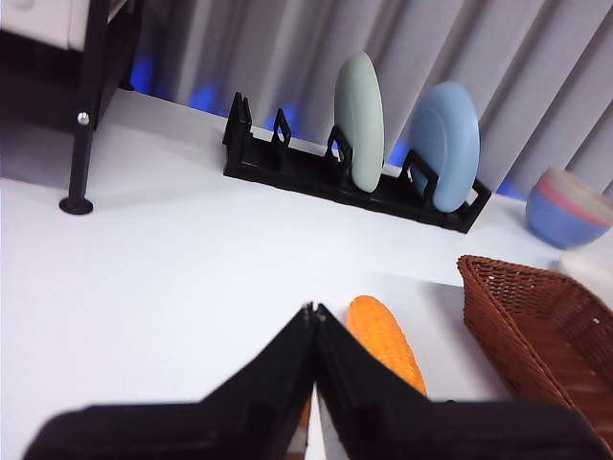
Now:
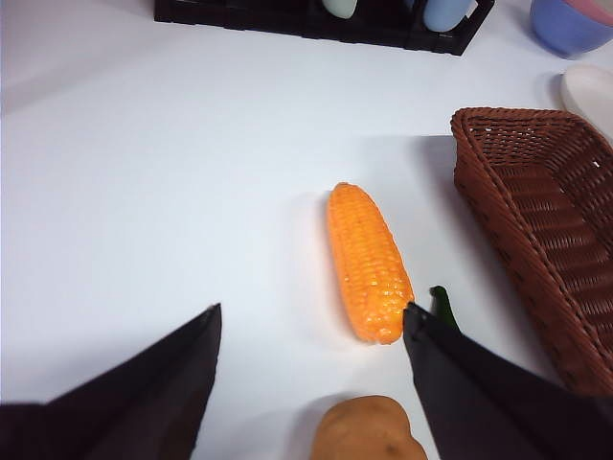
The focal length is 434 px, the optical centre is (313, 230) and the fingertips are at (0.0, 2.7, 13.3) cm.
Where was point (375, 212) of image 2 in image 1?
[390, 316]
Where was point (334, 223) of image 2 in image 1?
[353, 321]
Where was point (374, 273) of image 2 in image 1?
[388, 359]
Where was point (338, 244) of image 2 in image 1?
[356, 336]
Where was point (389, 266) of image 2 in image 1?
[401, 356]
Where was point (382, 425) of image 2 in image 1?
out of view
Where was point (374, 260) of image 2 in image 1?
[388, 349]
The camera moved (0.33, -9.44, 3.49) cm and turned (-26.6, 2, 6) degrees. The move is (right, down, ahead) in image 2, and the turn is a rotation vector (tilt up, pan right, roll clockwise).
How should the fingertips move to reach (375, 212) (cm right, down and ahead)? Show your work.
In image 1: (390, 316)
Lens distortion: small
Without the rotation = (390, 316) rotated by (26.6, -2, -6) degrees = (374, 103)
Parallax in y = 103 − 212 = -109 px
Pixels from centre = 103 − 230 = -127 px
Depth = (focal length × move down − pixels from centre × move ahead) / parallax = (434 × (-9.44) − (-127) × 3.49) / (-109) = (-4096.96 − (-443.23)) / (-109) = -3653.73 / (-109) = 33.5 cm
Right of the camera = (x − centre x) × depth / focal length = (375 − 313) × 33.5 / 434 = 4.8 cm
Down from the camera = (y − centre y) × depth / focal length = (212 − 230) × 33.5 / 434 = -1.4 cm
From the fingertips = (right, down, depth) − fingertips = (4.8, -1.4, 33.5) − (0.0, 2.7, 13.3) = (4.8, -4.1, 20.2) cm
Between the fingers? no
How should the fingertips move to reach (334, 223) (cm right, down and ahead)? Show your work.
In image 1: (353, 321)
Lens distortion: small
Without the rotation = (353, 321) rotated by (26.6, -2, -6) degrees = (337, 112)
Parallax in y = 112 − 223 = -111 px
Pixels from centre = 112 − 230 = -118 px
Depth = (focal length × move down − pixels from centre × move ahead) / parallax = (434 × (-9.44) − (-118) × 3.49) / (-111) = (-4096.96 − (-411.82)) / (-111) = -3685.14 / (-111) = 33.2 cm
Right of the camera = (x − centre x) × depth / focal length = (334 − 313) × 33.2 / 434 = 1.6 cm
Down from the camera = (y − centre y) × depth / focal length = (223 − 230) × 33.2 / 434 = -0.5 cm
From the fingertips = (right, down, depth) − fingertips = (1.6, -0.5, 33.2) − (0.0, 2.7, 13.3) = (1.6, -3.2, 19.9) cm
Between the fingers? no
